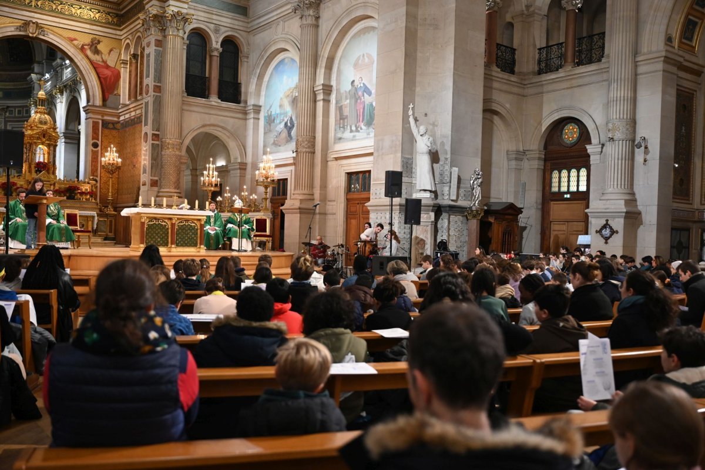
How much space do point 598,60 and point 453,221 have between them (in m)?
8.14

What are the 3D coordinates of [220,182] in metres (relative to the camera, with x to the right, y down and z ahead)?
(-5.61, -2.22, 25.09)

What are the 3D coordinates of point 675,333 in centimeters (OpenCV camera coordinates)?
(161, 49, 294)

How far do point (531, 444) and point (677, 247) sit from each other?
18.6m

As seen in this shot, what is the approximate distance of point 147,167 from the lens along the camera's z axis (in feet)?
68.0

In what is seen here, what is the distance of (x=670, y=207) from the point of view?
1697 cm

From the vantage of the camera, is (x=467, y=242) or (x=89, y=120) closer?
(x=467, y=242)

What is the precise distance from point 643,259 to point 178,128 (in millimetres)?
15504

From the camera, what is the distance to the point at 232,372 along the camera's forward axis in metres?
2.99

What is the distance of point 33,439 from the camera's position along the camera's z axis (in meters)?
4.02

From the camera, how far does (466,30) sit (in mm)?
15922

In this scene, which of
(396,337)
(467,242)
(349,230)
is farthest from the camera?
(349,230)

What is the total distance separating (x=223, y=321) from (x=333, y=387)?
0.73m

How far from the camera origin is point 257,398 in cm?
356

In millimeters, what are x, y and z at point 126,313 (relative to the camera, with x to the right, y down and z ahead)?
(-775, 268, 2023)

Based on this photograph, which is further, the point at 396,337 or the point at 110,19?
the point at 110,19

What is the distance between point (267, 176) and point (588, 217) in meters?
9.84

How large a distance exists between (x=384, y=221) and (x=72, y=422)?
45.9 ft

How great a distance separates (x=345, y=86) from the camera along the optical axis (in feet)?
66.1

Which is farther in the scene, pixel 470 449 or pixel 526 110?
pixel 526 110

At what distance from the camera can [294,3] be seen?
21.2 meters

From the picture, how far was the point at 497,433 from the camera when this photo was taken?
51.3 inches

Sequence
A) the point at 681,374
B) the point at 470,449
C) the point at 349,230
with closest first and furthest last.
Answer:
1. the point at 470,449
2. the point at 681,374
3. the point at 349,230
